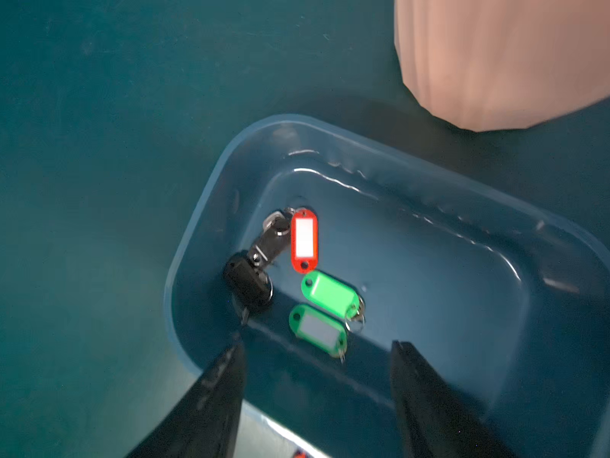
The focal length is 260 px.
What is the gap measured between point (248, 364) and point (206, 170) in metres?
0.160

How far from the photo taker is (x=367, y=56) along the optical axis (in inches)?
9.01

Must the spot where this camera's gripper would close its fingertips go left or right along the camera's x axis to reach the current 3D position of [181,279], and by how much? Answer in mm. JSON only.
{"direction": "left", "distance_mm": 85}

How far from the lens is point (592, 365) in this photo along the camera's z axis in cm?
13.9

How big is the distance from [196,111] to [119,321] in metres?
0.196

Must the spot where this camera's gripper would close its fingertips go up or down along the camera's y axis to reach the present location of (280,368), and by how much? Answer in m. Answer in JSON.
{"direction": "down", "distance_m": 0.045}

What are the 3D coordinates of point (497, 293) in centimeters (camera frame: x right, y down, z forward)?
(14.7, 4.5, 19.4)

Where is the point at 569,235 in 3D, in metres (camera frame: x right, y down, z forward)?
(0.149, 0.003, 0.141)

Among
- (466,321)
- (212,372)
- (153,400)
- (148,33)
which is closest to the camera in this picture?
(212,372)

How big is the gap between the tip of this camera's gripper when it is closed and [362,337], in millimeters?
122

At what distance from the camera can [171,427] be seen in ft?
0.205

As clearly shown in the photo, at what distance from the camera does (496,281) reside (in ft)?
0.640

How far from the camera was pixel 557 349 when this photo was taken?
6.29 inches

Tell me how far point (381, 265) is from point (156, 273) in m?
0.201

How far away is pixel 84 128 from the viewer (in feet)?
0.866

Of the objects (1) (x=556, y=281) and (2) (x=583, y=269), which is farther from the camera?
(1) (x=556, y=281)

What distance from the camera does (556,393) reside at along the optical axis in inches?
5.94

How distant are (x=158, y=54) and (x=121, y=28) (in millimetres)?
56

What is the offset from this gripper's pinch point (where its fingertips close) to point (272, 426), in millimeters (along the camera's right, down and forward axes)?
(-24, 49, 44)

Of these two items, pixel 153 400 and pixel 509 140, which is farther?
pixel 153 400

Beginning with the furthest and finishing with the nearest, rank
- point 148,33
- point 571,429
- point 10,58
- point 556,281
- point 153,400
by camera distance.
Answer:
point 10,58, point 148,33, point 153,400, point 556,281, point 571,429

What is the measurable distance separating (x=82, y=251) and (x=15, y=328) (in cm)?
9.4

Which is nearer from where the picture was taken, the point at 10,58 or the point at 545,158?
the point at 545,158

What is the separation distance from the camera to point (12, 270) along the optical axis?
261 millimetres

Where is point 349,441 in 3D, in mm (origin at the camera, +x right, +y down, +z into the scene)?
(26, 114, 151)

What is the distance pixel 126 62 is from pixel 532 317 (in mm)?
422

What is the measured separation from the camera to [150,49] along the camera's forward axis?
262 millimetres
